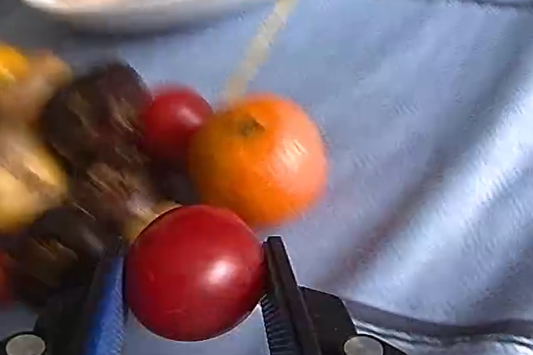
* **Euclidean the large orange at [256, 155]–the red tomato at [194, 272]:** 2.2in.
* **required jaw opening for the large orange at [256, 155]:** 1.7in.
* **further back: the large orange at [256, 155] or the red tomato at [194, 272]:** The large orange.
